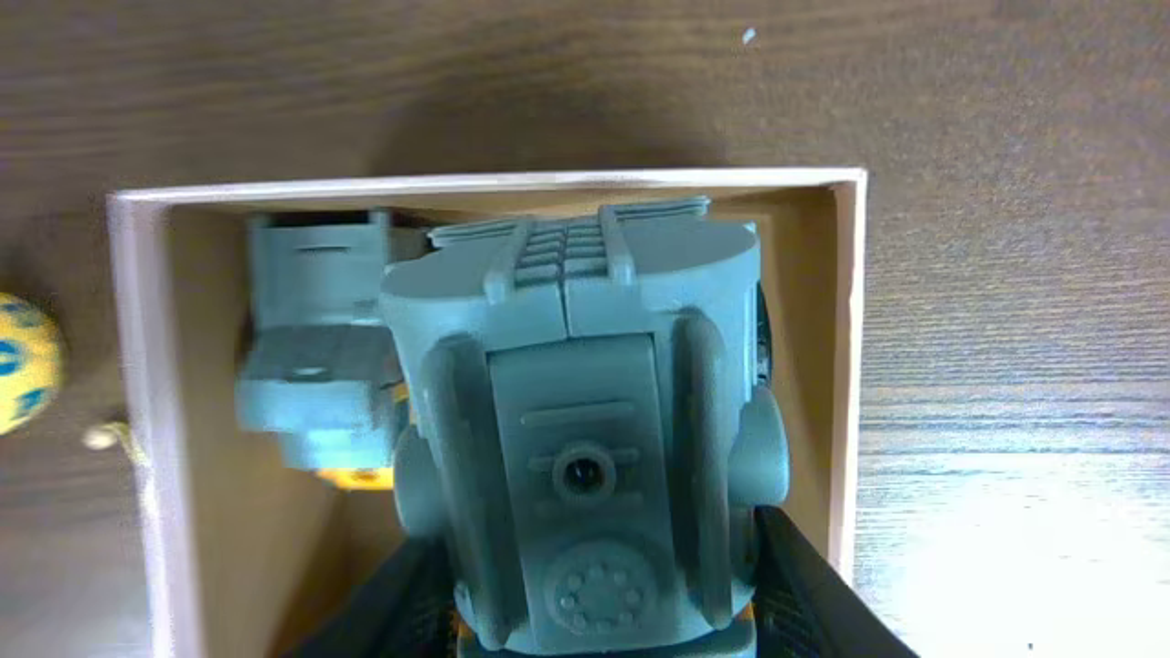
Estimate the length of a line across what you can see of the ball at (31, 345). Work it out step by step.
Actual size ≈ 4.9 cm
Edge pixels: (31, 306), (31, 419)
Size in the image = 419 - 306 = 113 px
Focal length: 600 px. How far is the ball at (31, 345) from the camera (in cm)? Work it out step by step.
Distance from the camera = focal length × actual size / size in the image = 600 × 4.9 / 113 = 26.0 cm
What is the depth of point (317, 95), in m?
0.251
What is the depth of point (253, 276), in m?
0.194
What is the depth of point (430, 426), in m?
0.071
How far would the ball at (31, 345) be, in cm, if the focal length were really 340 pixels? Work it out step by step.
Distance from the camera = focal length × actual size / size in the image = 340 × 4.9 / 113 = 14.7 cm
